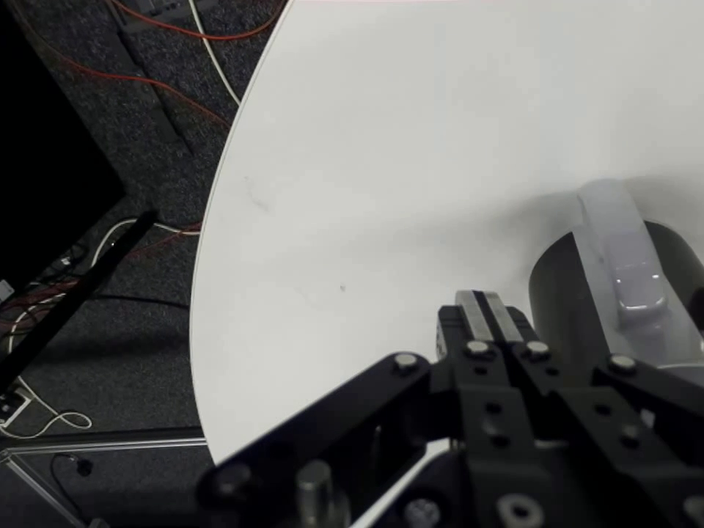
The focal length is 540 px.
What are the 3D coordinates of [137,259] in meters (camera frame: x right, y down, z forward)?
(-0.522, -0.010, 1.348)

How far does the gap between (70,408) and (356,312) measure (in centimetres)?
178.1

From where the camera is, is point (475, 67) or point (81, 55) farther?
point (81, 55)

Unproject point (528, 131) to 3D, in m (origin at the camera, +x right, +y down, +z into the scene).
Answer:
(0.082, -0.062, 0.244)

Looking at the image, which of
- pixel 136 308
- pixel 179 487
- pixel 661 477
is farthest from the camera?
pixel 179 487

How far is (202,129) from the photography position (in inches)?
43.66

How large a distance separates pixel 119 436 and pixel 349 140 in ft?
6.17

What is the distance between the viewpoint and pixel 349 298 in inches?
12.89

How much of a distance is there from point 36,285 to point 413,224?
1388 millimetres

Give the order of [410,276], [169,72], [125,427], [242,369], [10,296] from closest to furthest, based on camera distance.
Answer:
[410,276], [242,369], [10,296], [169,72], [125,427]

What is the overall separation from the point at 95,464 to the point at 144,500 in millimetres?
253

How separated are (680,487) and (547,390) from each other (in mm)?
37

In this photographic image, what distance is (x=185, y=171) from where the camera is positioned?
117.5 centimetres

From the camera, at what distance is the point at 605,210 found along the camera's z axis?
0.702ft

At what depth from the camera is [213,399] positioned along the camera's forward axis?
0.42m

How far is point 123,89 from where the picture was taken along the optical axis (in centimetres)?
109.0

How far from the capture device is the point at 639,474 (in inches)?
3.20

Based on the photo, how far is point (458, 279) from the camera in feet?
0.99

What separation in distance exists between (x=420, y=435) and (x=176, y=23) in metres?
1.05

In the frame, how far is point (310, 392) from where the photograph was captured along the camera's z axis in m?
0.39

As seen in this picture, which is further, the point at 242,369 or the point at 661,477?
the point at 242,369

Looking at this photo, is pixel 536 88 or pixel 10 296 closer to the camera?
pixel 536 88

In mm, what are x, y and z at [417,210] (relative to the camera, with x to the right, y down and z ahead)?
(35, -29, 281)
